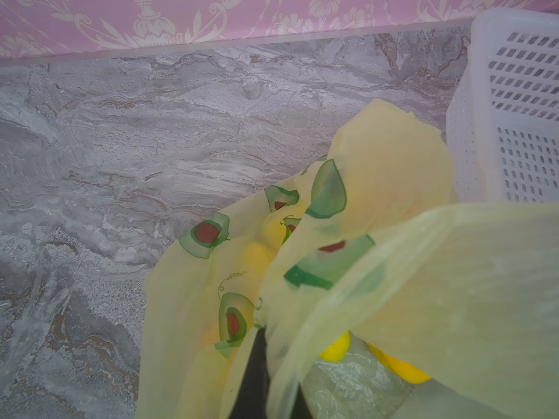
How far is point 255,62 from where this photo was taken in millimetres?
366

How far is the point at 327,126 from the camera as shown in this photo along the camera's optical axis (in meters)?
0.327

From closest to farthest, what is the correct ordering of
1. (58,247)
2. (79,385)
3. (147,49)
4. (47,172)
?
(79,385) < (58,247) < (47,172) < (147,49)

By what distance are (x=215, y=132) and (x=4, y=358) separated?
0.307 metres

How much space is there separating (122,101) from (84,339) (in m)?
0.287

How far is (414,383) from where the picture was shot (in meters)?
0.219

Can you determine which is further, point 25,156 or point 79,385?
point 25,156

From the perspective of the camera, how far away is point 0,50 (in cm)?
35.9

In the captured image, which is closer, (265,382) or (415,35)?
(265,382)

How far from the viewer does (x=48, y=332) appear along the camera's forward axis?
0.745 ft

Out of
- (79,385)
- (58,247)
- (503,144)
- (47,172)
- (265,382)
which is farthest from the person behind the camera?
(503,144)

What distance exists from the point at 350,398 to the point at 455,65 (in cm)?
45.6

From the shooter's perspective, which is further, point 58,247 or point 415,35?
point 415,35

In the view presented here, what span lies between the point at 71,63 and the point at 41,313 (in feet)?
1.141

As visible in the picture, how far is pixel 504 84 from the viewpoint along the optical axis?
302 mm

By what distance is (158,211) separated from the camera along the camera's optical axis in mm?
275

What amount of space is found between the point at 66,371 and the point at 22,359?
0.149 feet

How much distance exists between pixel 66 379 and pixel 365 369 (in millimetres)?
281

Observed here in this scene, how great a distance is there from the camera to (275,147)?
312mm

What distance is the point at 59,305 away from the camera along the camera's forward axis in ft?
0.773

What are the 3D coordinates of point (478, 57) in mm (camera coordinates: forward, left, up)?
(231, -191, 137)

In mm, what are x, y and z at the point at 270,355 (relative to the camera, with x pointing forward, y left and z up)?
(73, 3, -42)

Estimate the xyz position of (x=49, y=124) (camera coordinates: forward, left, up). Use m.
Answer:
(0.312, 0.319, 0.111)
